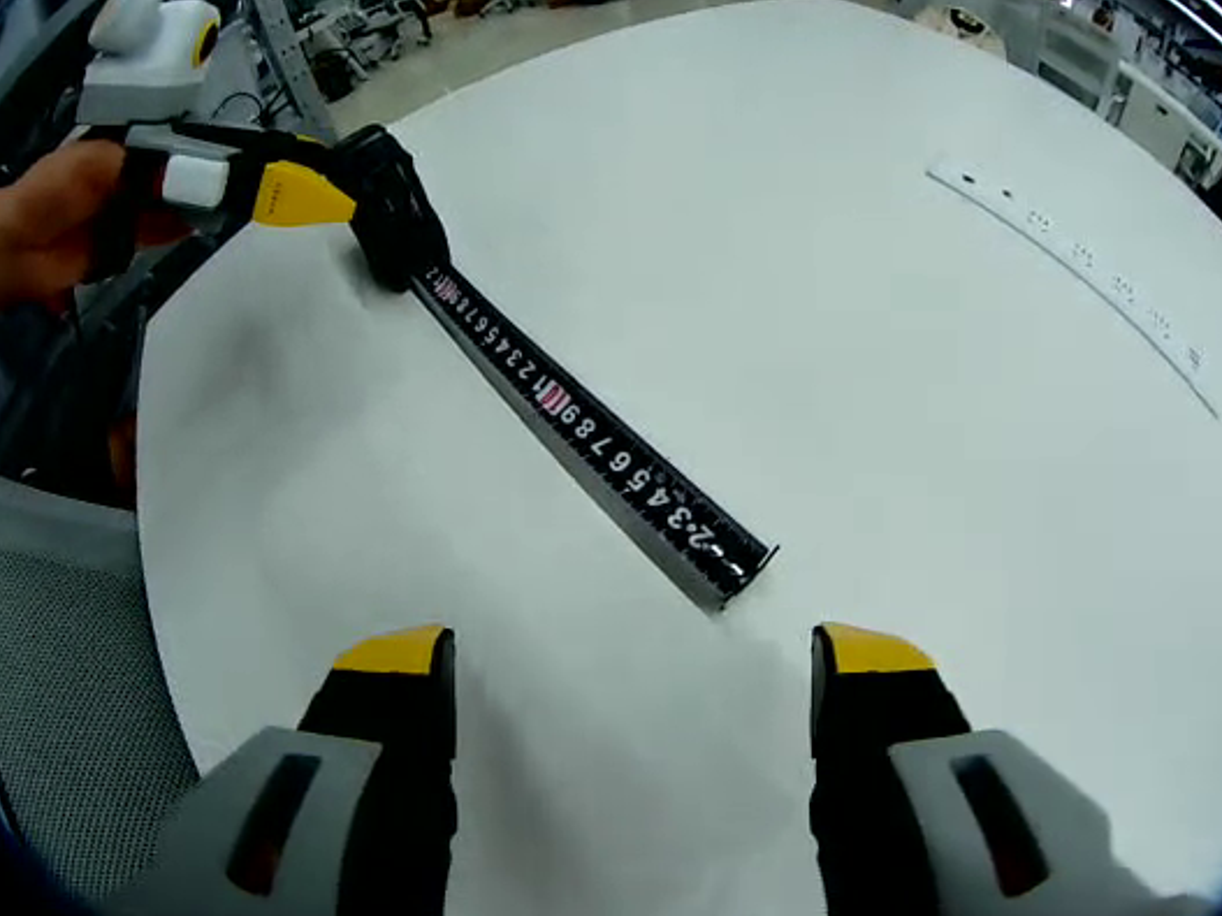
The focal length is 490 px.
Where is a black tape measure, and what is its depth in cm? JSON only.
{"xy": [668, 518], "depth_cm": 16.1}
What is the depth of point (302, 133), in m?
0.644
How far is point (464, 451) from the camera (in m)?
0.197
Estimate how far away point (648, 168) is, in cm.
29.9
